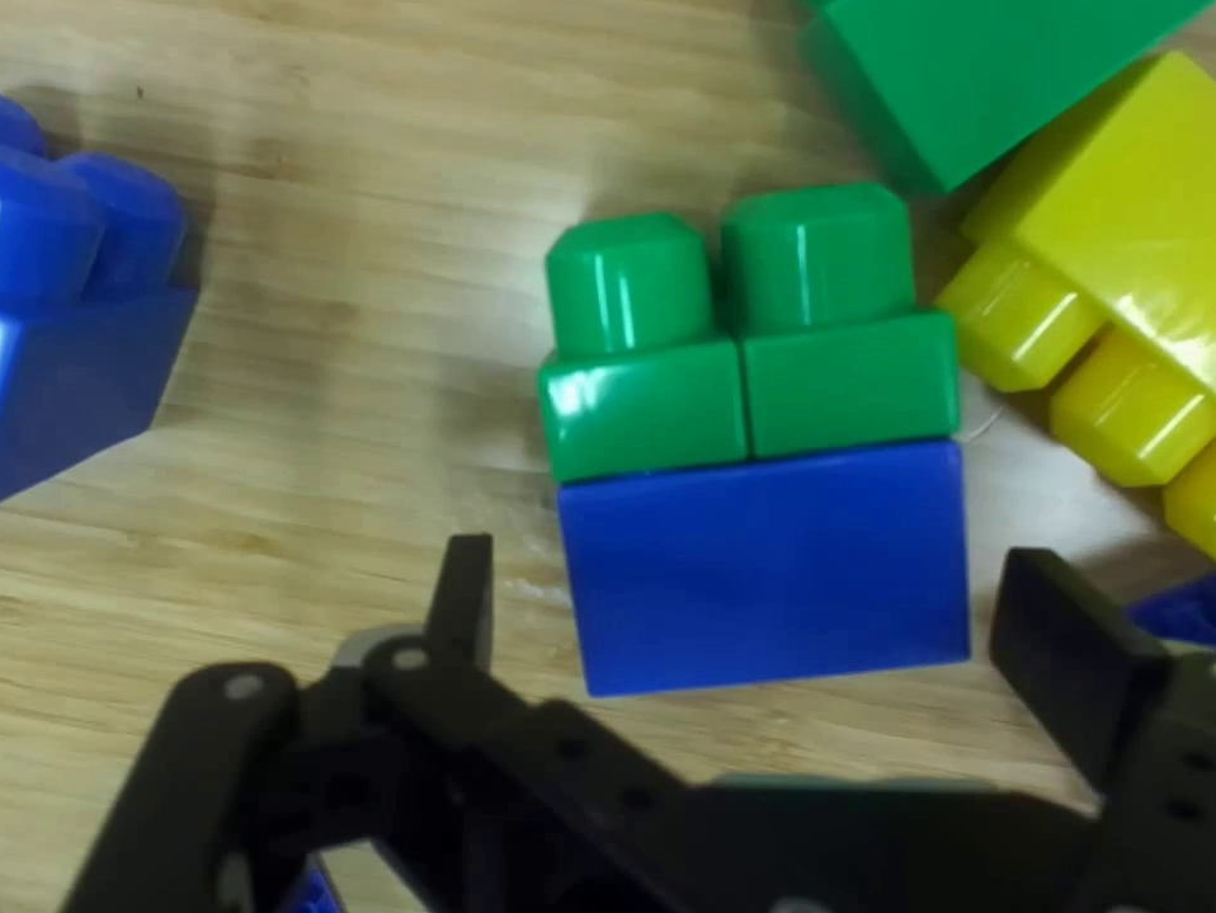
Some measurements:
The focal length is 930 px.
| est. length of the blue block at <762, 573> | 0.07 m |
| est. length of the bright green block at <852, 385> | 0.03 m |
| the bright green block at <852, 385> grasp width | 0.02 m |
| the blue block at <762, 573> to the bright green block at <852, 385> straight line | 0.03 m |
